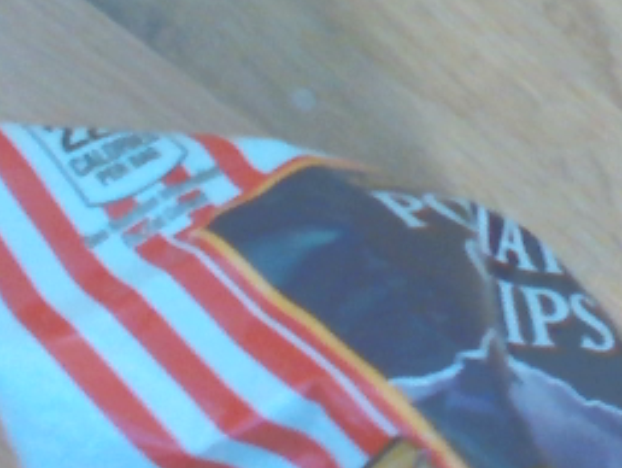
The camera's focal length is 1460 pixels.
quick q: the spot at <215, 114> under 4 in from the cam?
no

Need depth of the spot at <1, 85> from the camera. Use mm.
258 mm from the camera.

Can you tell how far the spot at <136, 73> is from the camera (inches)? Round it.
Roughly 11 in.

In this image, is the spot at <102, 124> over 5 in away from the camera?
yes

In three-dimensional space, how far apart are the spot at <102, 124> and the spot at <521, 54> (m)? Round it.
Estimated: 0.09 m.

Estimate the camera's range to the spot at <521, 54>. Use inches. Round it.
It's about 12 in away.

